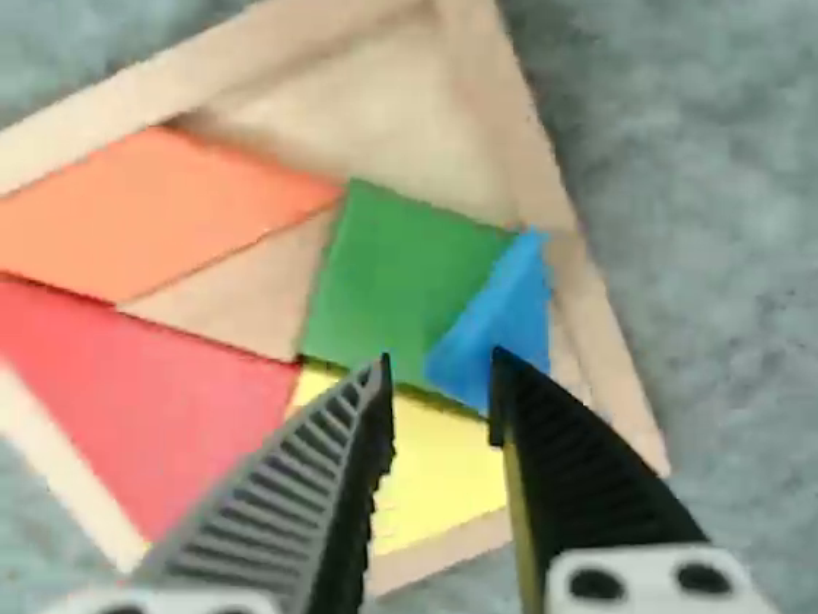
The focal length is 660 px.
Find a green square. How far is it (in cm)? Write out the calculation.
Location: (395, 267)
Endpoints: (324, 265), (461, 310)
Size in pixels = √((461 − 324)² + (310 − 265)²) = 144 px
Actual size ≈ 2.8 cm
Distance from the camera = focal length × actual size ÷ size in pixels = 660 × 2.8 ÷ 144 = 12.8 cm
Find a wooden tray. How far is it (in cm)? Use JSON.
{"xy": [525, 143], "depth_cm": 12.0}
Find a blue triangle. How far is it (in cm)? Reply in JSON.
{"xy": [503, 305], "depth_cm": 12.7}
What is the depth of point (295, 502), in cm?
8.9
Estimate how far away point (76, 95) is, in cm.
11.8
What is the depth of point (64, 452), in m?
0.144
